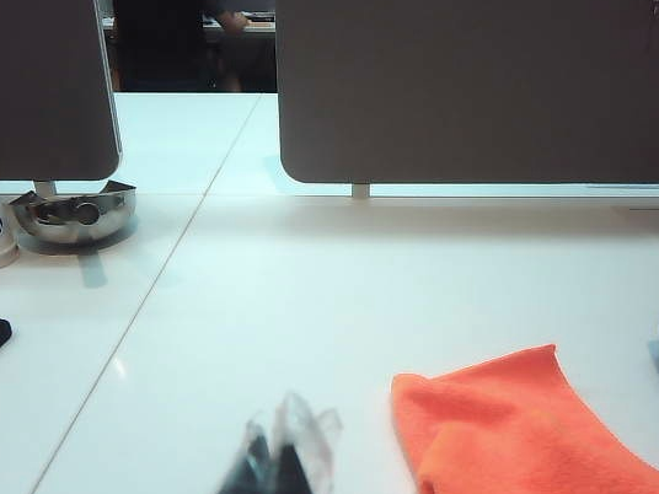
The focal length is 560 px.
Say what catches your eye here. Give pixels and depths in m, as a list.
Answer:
- metal bowl (75, 213): 0.551 m
- orange cloth (524, 445): 0.308 m

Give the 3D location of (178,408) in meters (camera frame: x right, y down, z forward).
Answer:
(-0.097, 0.104, 0.363)

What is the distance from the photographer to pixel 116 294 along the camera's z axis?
497mm

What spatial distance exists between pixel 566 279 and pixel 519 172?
21.4 cm

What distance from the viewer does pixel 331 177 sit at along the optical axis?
2.302ft

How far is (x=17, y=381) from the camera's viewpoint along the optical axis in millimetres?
387

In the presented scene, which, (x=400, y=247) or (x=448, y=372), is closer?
(x=448, y=372)

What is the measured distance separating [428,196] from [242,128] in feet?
1.590

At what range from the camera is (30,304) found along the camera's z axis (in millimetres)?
481

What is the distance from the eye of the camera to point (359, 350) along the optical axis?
16.53 inches

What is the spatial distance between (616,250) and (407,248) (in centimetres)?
21.5

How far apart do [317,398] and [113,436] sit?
128 millimetres

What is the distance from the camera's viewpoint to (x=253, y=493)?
8.2cm

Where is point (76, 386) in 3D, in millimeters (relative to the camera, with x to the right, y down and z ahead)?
(-172, 95, 383)

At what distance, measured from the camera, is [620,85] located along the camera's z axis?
0.649 m

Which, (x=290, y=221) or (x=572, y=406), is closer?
(x=572, y=406)

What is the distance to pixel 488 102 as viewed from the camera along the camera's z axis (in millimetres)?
659

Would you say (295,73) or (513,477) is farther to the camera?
(295,73)
